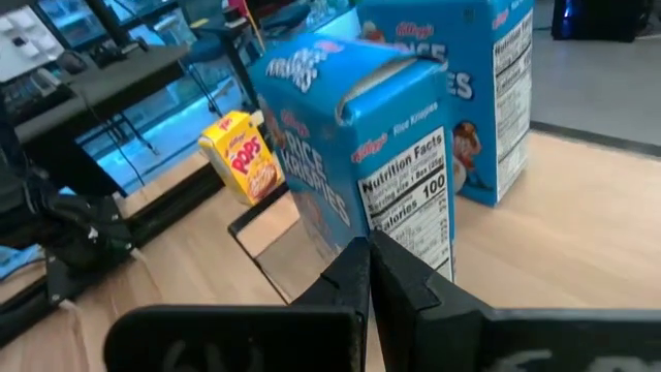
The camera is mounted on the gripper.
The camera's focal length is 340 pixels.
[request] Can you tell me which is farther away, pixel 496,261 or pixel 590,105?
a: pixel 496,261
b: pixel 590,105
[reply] b
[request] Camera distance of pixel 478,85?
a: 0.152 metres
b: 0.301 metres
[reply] a
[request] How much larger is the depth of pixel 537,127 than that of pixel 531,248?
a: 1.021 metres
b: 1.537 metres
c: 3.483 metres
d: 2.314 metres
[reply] b
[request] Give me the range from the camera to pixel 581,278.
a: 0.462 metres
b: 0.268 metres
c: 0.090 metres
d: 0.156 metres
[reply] d
